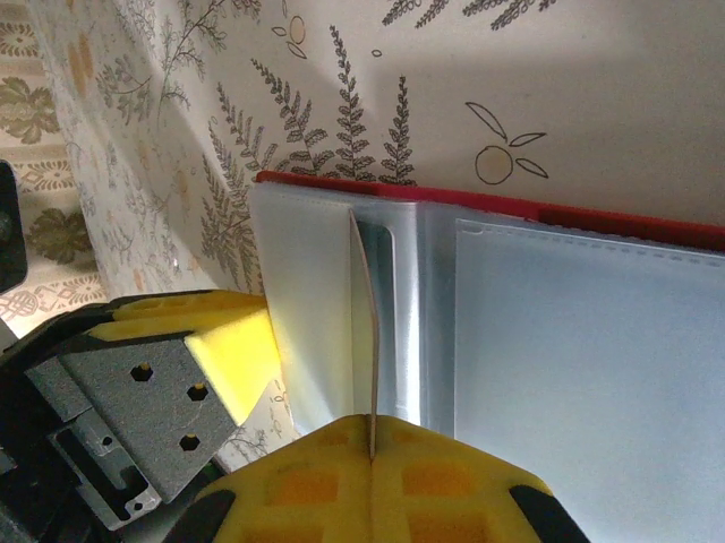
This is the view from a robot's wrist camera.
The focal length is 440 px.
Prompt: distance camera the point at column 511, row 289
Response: Approximately 8.8cm.

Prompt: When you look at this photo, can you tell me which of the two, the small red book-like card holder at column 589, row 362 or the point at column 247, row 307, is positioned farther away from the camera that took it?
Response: The point at column 247, row 307.

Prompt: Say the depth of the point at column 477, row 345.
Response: Approximately 9.9cm.

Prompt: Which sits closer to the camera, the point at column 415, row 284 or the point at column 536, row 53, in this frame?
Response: The point at column 536, row 53.

